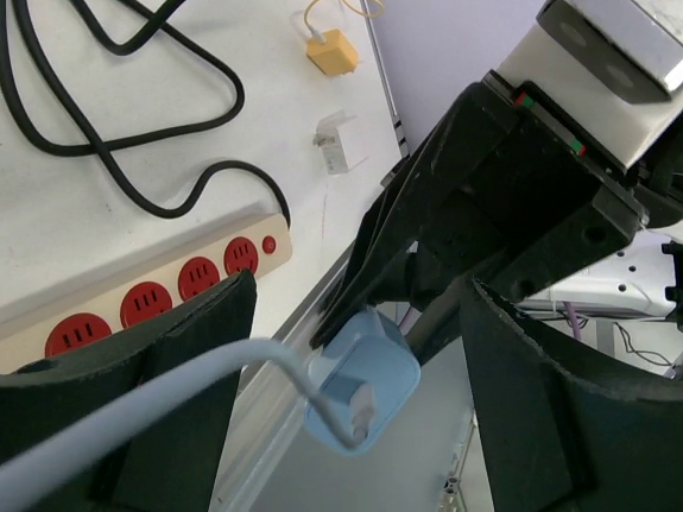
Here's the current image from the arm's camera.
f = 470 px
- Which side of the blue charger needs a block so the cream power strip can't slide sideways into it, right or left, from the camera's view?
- left
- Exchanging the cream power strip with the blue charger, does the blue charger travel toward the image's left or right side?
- left
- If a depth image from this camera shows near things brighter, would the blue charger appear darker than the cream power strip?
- no
